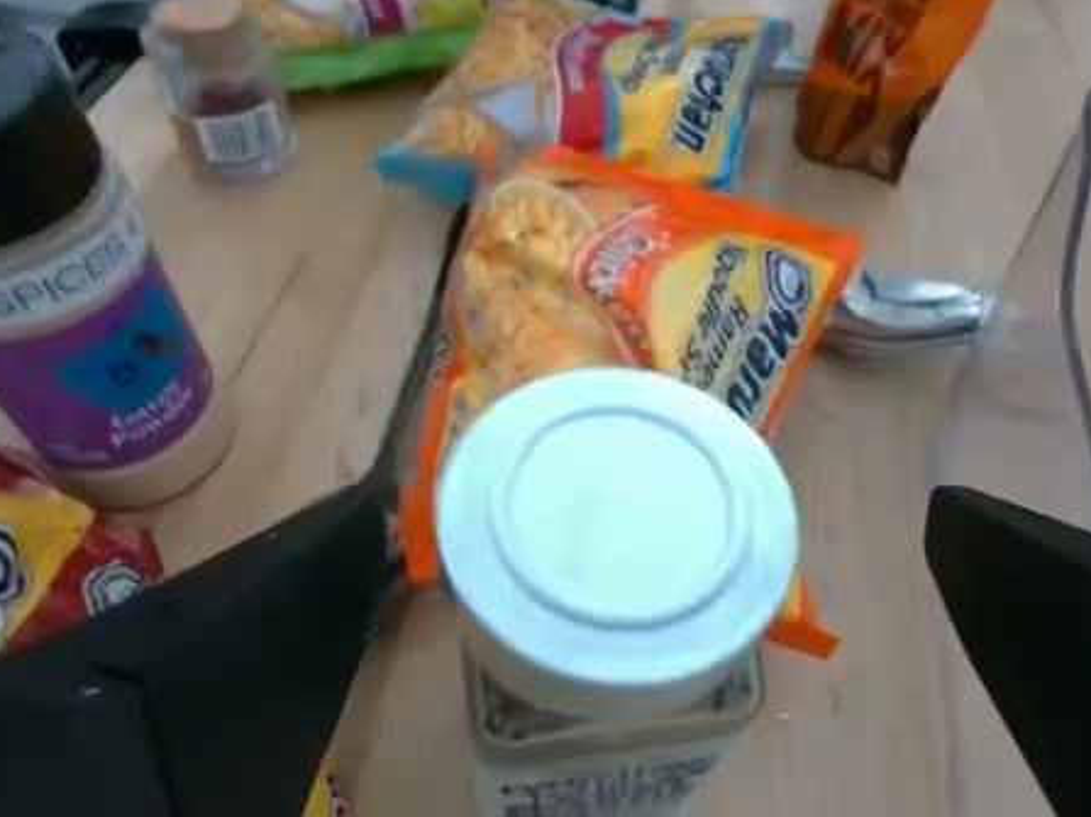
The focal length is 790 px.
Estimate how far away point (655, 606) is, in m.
0.091
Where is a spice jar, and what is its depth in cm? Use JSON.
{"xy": [208, 49], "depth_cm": 25.8}
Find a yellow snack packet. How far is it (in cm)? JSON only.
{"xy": [582, 76], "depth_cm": 26.2}
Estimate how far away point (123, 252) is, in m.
0.162
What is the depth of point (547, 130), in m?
0.252
